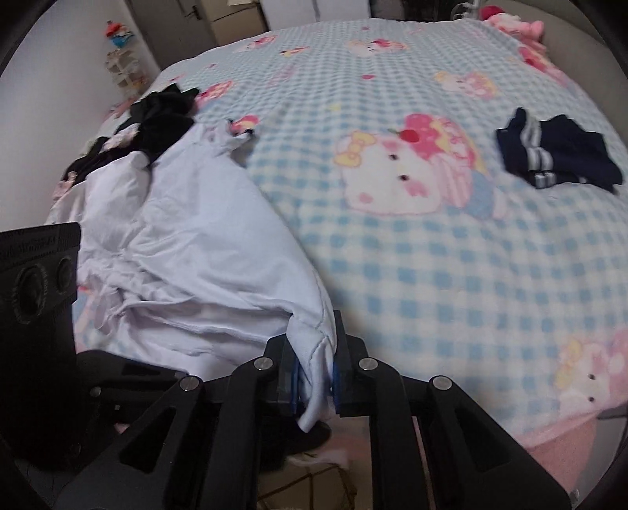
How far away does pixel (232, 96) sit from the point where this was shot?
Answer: 48.1 centimeters
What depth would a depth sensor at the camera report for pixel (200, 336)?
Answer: 16.1 centimeters
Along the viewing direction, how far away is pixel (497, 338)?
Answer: 14.4 centimeters
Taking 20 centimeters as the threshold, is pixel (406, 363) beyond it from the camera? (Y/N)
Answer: N
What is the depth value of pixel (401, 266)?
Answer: 18.7 centimeters
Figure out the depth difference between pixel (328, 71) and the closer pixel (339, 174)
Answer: 17.7 centimeters
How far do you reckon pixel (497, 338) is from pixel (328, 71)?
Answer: 59.6 centimeters
